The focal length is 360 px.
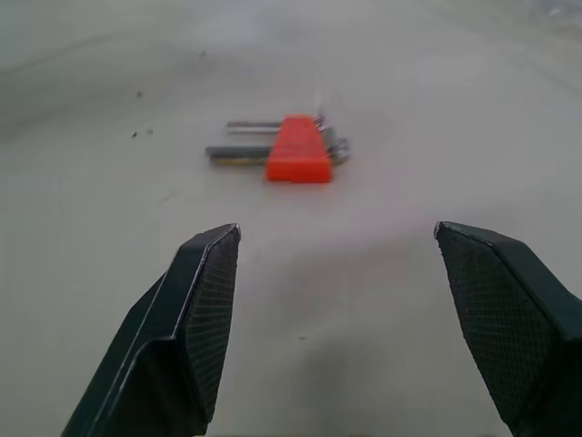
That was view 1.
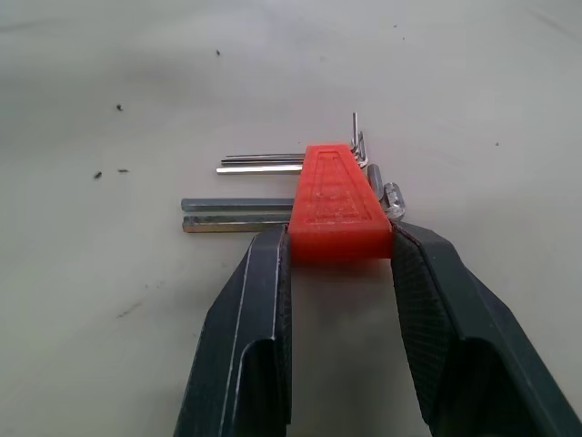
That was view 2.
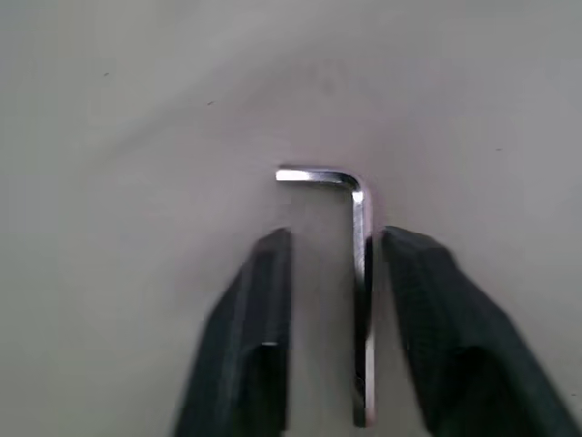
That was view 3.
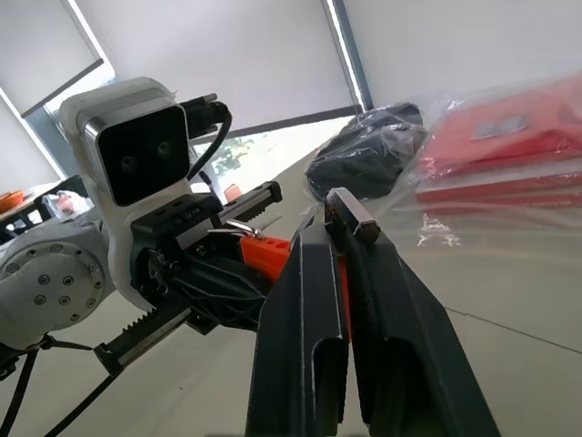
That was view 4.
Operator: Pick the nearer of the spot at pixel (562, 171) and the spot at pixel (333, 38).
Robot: The spot at pixel (562, 171)
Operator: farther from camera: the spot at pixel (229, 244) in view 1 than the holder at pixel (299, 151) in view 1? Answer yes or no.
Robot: No
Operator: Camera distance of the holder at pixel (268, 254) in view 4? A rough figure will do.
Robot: Roughly 13 centimeters
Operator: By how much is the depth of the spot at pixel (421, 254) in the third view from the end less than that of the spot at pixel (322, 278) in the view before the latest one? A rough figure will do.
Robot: 3 centimeters
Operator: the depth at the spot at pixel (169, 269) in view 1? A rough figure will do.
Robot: Roughly 7 centimeters
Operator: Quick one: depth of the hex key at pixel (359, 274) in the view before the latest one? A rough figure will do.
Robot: Roughly 9 centimeters
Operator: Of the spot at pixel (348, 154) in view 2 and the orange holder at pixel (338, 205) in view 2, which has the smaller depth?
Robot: The orange holder at pixel (338, 205) in view 2
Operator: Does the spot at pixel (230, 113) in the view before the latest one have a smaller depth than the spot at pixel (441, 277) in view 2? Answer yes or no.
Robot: No
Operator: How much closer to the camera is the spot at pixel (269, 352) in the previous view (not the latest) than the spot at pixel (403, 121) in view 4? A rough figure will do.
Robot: 57 centimeters
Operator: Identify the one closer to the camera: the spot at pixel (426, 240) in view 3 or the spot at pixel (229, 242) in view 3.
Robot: The spot at pixel (426, 240) in view 3
